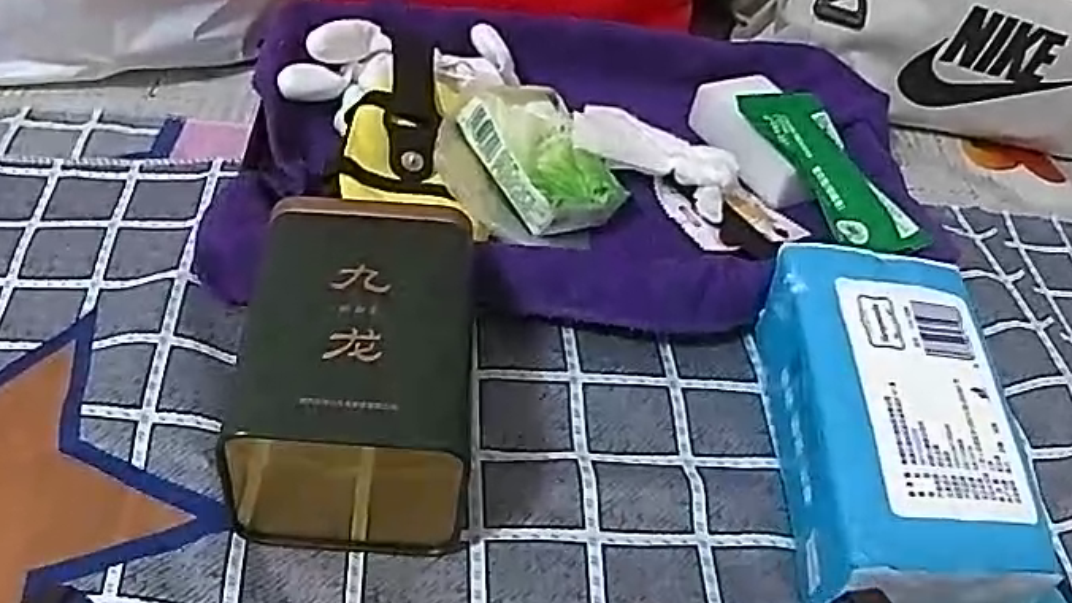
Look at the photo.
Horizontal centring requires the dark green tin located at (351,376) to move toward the right.
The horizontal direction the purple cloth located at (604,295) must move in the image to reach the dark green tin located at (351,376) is left.
